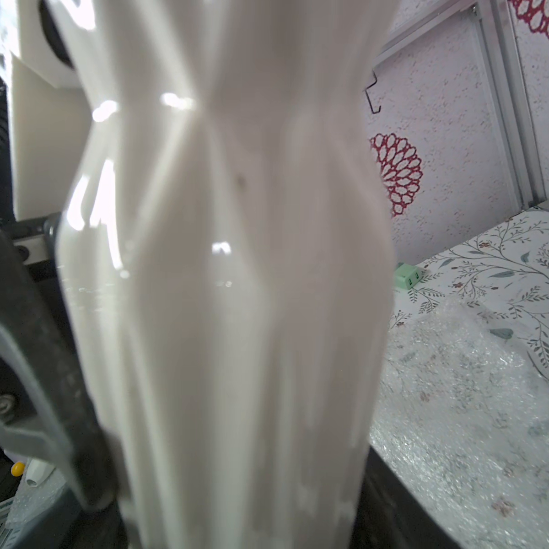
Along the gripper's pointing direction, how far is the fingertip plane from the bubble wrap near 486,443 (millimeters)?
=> Approximately 158 mm.
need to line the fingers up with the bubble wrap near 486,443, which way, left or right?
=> Right, no doubt.
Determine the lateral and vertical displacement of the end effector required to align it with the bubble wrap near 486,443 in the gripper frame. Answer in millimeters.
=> The gripper should go 268 mm to the right and 217 mm down.
